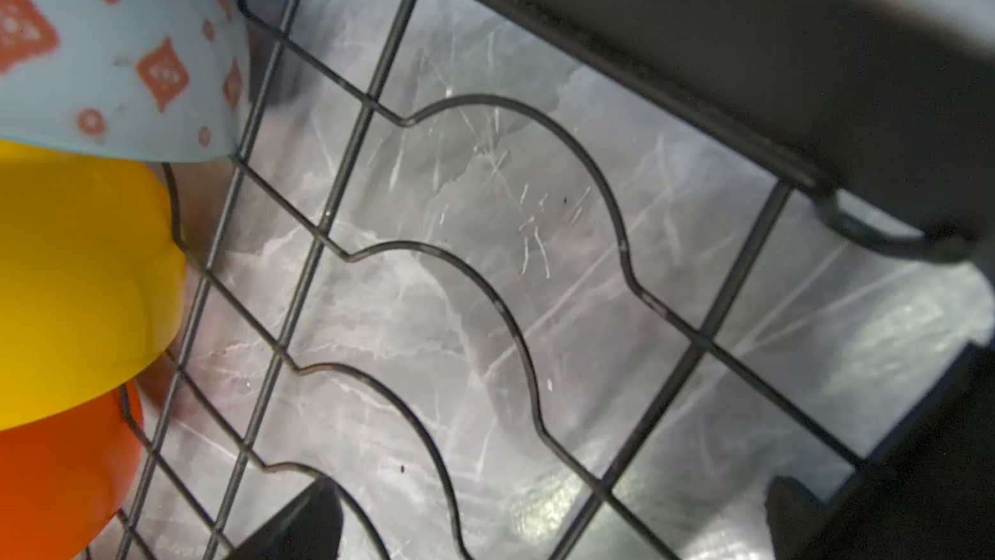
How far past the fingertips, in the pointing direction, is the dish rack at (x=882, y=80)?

Approx. 2.9 centimeters.

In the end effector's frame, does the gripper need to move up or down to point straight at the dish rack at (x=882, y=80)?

Up.

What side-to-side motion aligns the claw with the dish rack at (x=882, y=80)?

Right: 6.5 centimeters.

